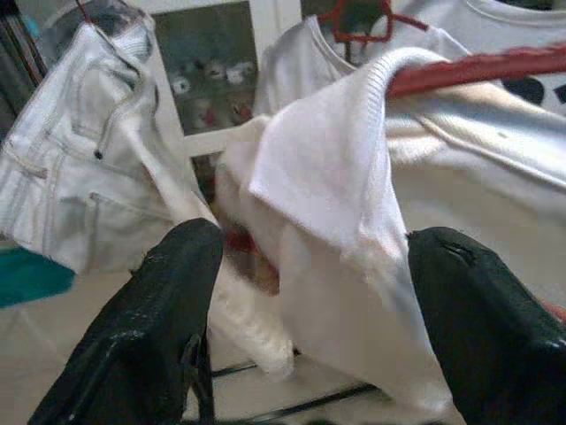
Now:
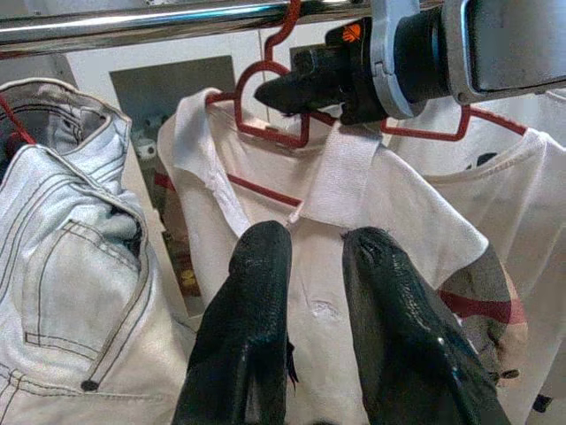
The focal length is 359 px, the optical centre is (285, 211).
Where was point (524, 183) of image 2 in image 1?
hidden
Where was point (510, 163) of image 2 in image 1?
hidden
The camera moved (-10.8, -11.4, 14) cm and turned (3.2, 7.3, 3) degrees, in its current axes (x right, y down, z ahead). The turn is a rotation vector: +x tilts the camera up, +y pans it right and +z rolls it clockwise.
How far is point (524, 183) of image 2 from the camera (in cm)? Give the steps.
Match in image 1: hidden, so can't triangulate
Depth ≈ 33.6 cm
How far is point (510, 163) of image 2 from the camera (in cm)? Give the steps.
Match in image 1: hidden, so can't triangulate
Depth ≈ 33.3 cm
